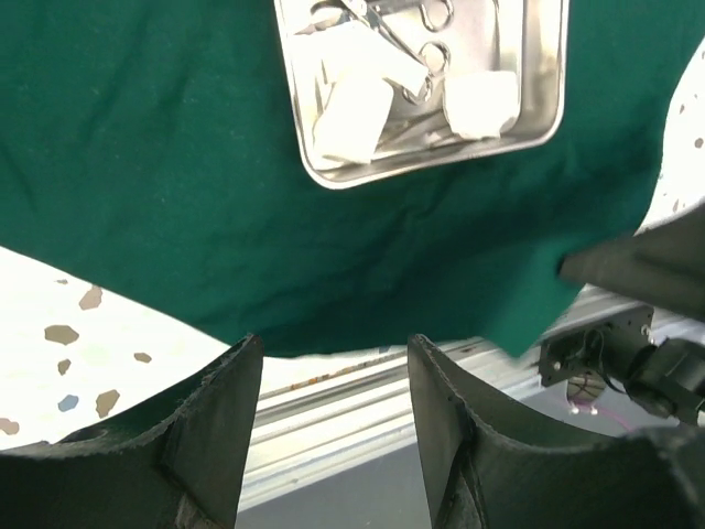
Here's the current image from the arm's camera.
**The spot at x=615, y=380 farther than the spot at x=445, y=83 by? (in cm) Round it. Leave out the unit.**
18

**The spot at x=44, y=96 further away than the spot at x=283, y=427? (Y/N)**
N

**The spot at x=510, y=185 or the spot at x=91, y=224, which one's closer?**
spot at x=91, y=224

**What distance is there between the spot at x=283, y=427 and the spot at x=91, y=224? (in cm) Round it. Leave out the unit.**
25

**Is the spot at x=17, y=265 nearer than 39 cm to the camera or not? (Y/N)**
Y

